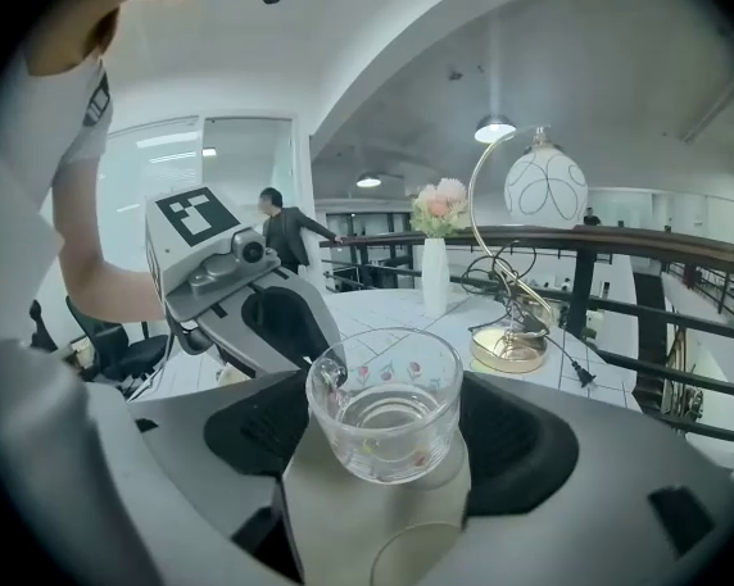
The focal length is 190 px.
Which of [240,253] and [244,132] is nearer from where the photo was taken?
[240,253]

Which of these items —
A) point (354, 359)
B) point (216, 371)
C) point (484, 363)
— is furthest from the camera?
point (216, 371)

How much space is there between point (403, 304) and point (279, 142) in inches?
88.51

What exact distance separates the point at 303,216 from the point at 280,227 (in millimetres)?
242

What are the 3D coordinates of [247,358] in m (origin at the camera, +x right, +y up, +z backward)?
(-0.076, -0.042, -0.111)

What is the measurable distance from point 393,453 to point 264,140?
2610 millimetres

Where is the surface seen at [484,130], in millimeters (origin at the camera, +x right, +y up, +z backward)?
(1284, 1819, -1512)

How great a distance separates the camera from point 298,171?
1.689 meters

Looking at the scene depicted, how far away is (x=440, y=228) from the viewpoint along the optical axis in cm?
42.1

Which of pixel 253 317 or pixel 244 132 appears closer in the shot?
pixel 253 317

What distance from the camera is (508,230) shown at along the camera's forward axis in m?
0.559

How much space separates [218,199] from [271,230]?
1802 mm

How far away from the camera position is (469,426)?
7.0 centimetres

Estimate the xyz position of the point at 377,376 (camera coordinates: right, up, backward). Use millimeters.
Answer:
(7, -56, -125)

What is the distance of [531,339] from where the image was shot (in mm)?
284

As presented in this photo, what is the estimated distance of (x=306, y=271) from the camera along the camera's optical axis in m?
1.920

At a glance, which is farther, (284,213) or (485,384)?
(284,213)

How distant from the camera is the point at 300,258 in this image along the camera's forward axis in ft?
5.679

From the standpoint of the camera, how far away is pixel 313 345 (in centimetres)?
15.1

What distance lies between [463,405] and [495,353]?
0.295m

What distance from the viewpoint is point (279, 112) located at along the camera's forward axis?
143.2 cm

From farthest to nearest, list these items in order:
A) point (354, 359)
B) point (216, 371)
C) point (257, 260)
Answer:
point (216, 371) > point (257, 260) > point (354, 359)

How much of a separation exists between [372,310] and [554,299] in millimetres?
627
